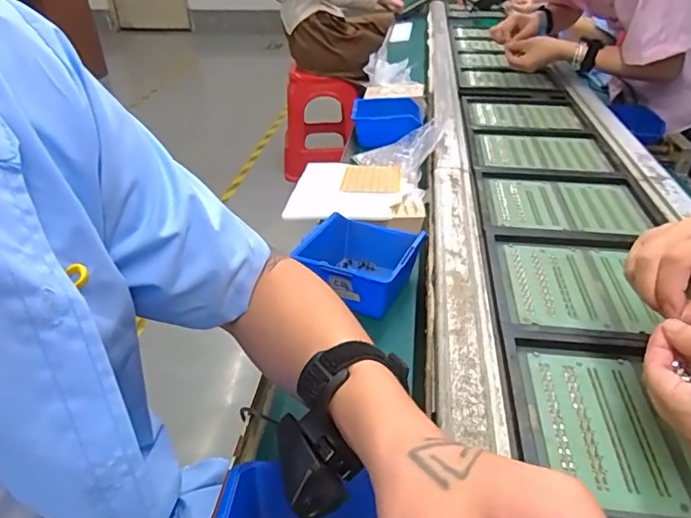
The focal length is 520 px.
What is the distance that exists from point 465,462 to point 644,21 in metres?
0.984

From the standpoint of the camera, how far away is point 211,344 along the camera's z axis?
1.491 meters

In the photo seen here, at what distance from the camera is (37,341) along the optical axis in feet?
0.730

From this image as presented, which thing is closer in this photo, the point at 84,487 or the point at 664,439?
the point at 84,487

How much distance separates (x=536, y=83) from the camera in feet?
3.679

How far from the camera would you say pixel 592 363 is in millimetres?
428

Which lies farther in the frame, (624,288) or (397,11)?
(397,11)

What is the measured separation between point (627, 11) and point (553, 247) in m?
0.673

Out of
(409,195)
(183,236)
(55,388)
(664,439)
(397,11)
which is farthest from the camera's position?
(397,11)

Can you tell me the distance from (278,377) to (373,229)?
0.324 m

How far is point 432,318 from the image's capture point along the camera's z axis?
0.479 metres

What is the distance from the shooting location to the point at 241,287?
37.3 centimetres

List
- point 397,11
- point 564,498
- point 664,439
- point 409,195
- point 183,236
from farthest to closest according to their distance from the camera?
point 397,11
point 409,195
point 664,439
point 183,236
point 564,498

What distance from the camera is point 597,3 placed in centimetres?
102.7

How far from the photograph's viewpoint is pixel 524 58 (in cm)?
107.1

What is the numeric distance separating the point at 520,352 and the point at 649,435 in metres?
0.112

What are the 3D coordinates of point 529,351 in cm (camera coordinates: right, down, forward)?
(16.0, 8.1, 44.0)

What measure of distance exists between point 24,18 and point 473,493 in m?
0.292

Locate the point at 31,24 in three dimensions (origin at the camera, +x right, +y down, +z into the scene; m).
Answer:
(-0.150, -0.112, 0.256)

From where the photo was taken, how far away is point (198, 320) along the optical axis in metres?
0.373

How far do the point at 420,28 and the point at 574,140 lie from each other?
1.395 metres

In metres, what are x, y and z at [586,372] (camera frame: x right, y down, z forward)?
(0.201, 0.095, 0.421)

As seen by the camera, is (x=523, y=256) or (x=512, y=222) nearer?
(x=523, y=256)
